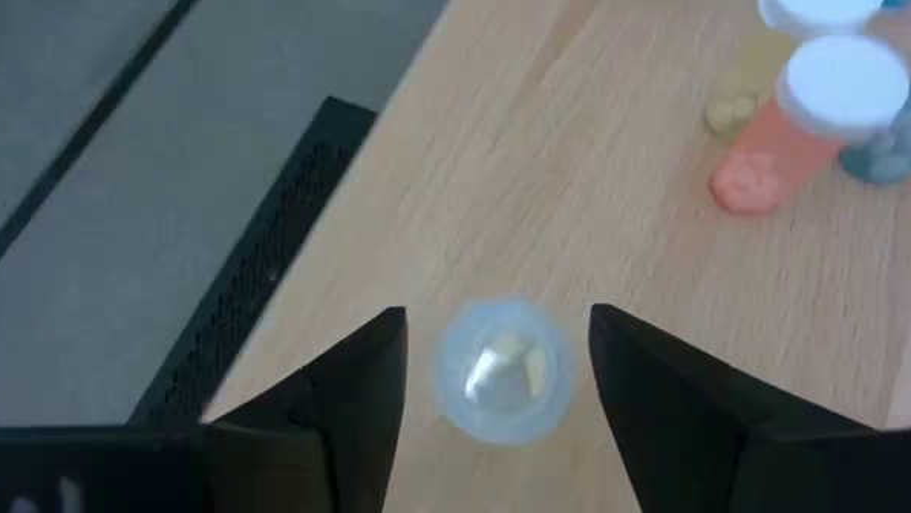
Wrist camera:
Prompt: Could you work out the 3D offset from the gripper's fingertips to the small pale-blue-capped bottle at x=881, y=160? Three numbers please, in centimetres, along the camera axes: x right, y down, z forward.
Response: (13.2, -4.7, 5.3)

